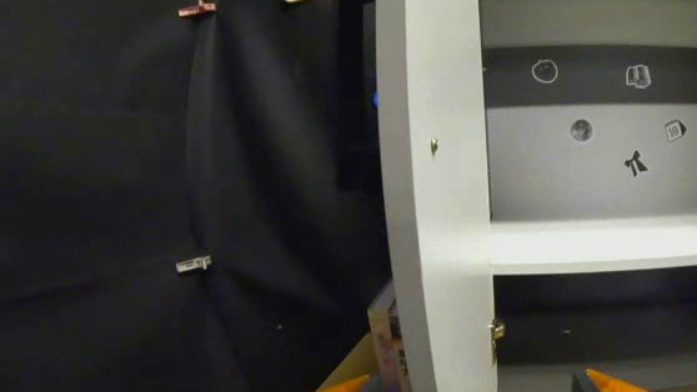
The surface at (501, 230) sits 535 millimeters from the camera.
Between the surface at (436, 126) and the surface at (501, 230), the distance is 380 millimeters.
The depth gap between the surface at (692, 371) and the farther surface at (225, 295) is 680 millimeters.
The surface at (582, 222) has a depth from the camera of 512 millimeters.
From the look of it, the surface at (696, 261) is 302 millimeters from the camera.
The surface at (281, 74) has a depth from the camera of 950 millimeters.
